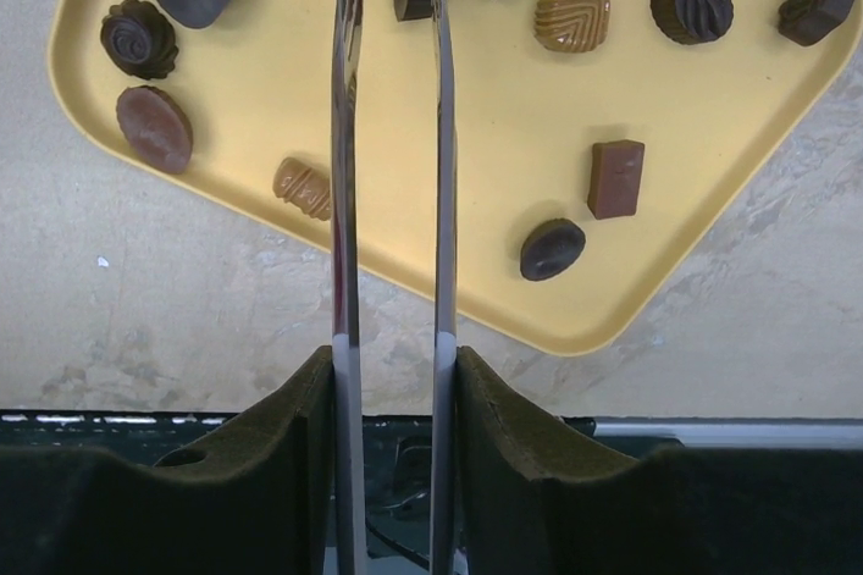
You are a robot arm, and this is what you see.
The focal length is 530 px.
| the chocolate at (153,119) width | 0.03 m |
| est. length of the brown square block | 0.04 m |
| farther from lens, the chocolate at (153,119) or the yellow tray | The yellow tray |
